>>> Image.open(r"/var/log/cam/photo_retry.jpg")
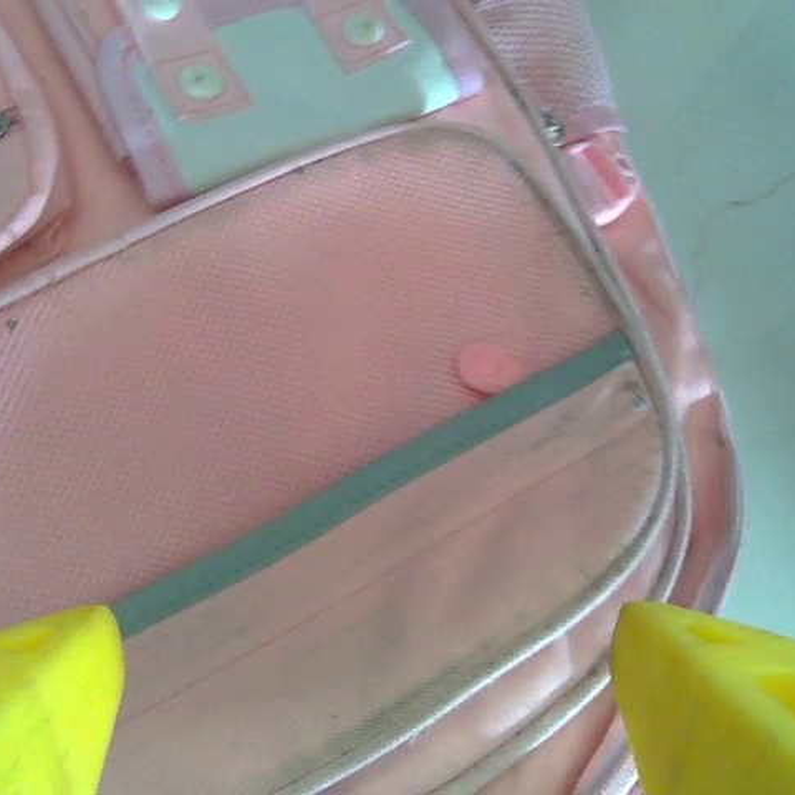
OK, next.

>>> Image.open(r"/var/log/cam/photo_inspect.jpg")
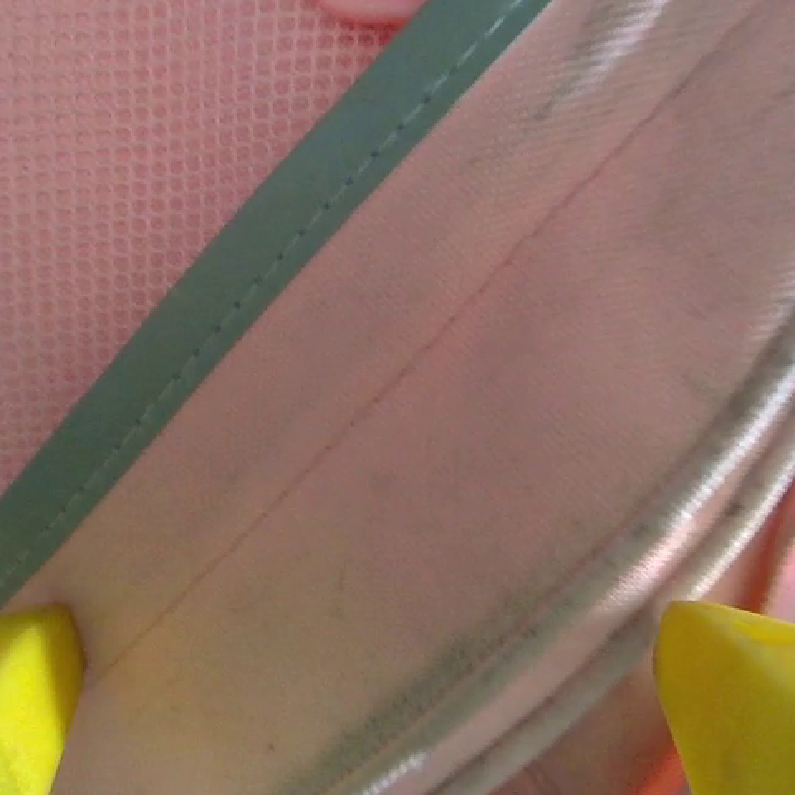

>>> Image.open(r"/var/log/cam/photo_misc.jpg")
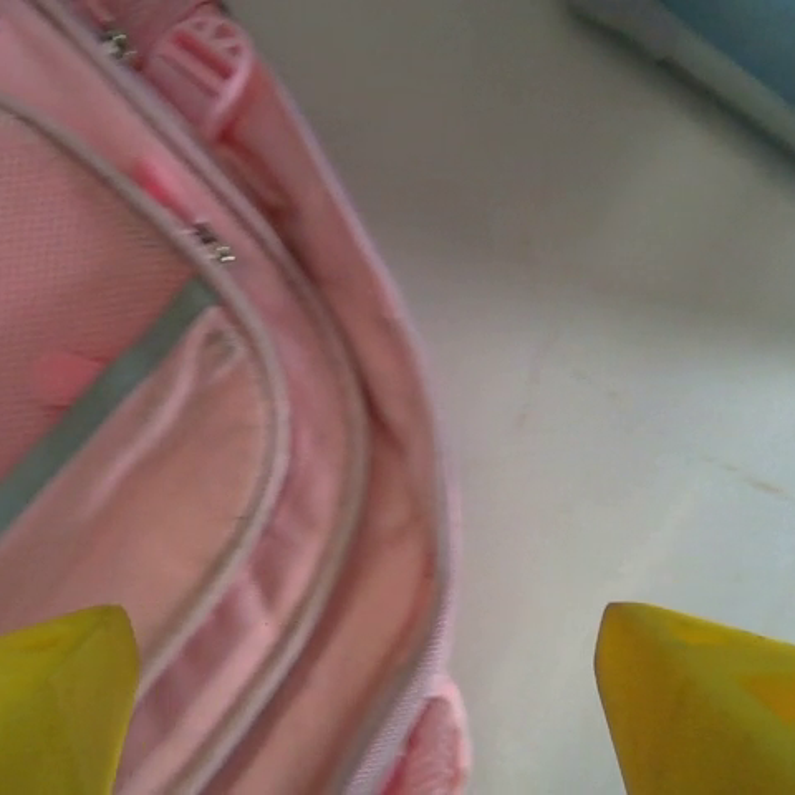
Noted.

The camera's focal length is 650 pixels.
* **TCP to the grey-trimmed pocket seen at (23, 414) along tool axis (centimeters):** 7.8
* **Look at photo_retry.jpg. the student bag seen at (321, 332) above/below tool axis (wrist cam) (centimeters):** up by 0.6
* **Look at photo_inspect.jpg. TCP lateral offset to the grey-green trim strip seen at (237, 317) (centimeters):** left by 1.8
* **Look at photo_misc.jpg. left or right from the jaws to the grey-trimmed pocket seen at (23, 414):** left
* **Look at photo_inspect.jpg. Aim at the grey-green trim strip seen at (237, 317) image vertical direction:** up
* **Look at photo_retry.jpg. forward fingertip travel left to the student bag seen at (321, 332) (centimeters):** 11.3
